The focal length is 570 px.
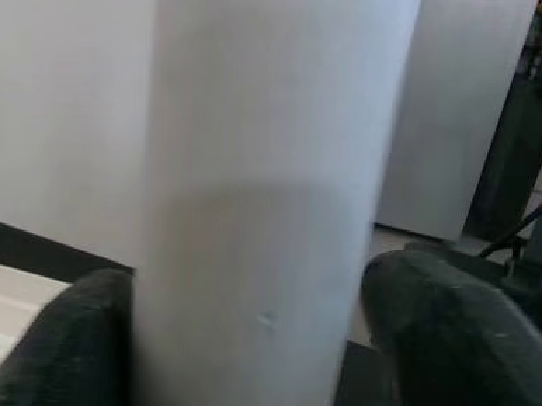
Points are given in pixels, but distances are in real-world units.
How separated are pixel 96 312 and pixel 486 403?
49 mm

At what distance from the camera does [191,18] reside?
0.066 metres

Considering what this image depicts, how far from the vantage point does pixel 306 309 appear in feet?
0.237

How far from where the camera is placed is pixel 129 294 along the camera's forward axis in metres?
0.083

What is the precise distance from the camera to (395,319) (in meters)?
0.081

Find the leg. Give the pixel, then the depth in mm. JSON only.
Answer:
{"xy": [267, 165], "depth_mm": 67}

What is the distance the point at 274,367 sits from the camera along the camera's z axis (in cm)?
7.4

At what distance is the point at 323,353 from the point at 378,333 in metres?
0.013

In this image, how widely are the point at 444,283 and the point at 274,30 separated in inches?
1.62

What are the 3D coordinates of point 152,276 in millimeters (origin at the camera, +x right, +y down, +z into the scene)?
(-16, 10, 74)

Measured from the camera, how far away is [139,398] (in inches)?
3.07

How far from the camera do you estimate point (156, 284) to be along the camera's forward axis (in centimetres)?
7.4

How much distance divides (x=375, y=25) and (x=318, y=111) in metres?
0.012

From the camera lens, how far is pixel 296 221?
6.9cm

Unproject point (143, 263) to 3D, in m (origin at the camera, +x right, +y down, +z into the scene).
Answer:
(-0.017, 0.008, 0.075)
